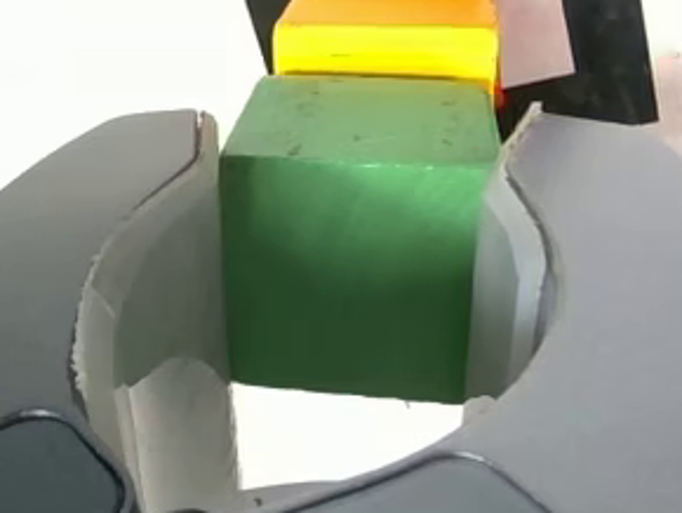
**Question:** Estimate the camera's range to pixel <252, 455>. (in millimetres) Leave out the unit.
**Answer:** 323

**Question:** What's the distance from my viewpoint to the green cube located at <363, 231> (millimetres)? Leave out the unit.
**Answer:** 120

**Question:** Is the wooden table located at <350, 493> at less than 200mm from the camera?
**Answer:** no wooden table in view

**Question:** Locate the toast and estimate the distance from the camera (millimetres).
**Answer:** not in view

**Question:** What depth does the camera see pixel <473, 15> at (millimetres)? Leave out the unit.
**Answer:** 170

